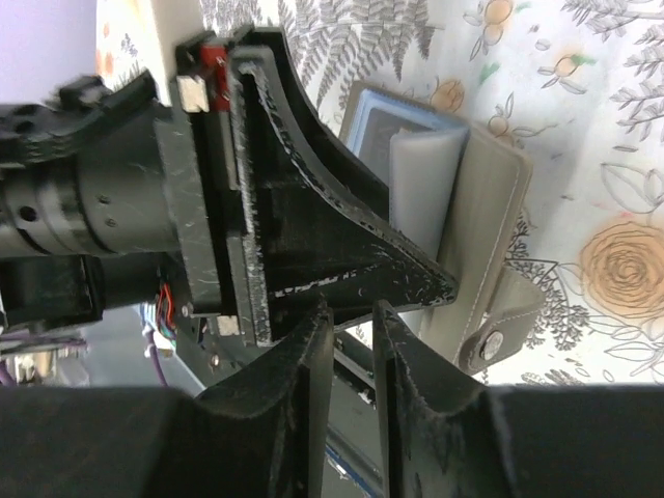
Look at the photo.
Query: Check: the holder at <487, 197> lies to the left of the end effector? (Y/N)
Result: N
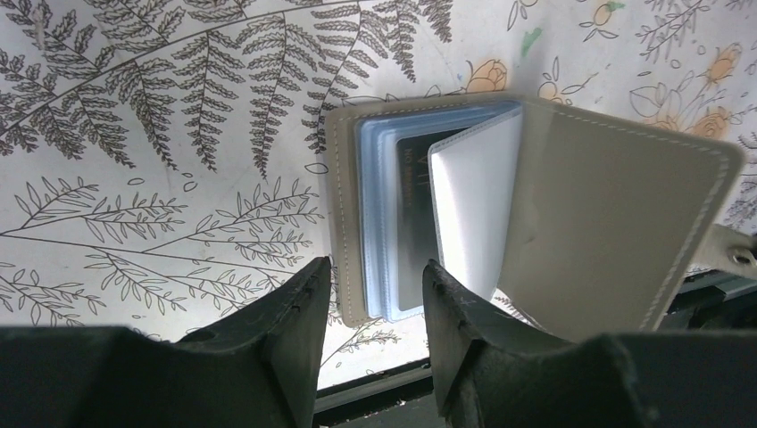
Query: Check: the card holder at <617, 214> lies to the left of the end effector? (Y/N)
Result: N
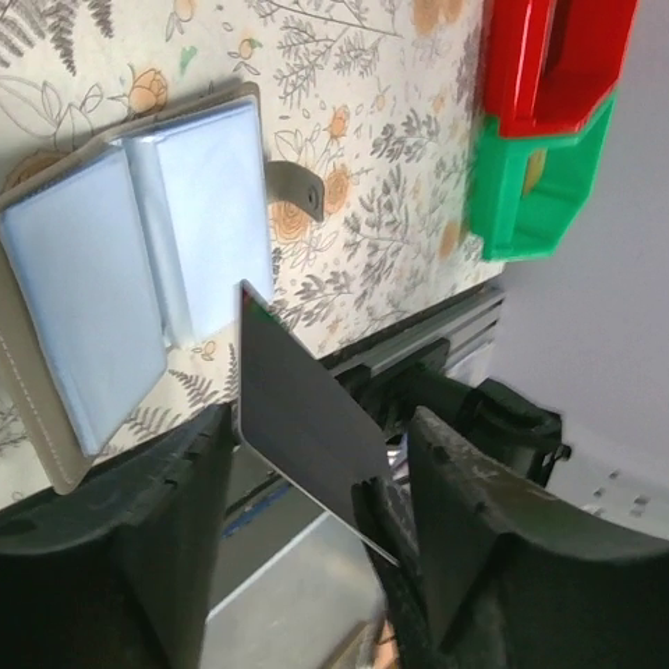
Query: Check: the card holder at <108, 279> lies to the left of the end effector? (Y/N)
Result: Y
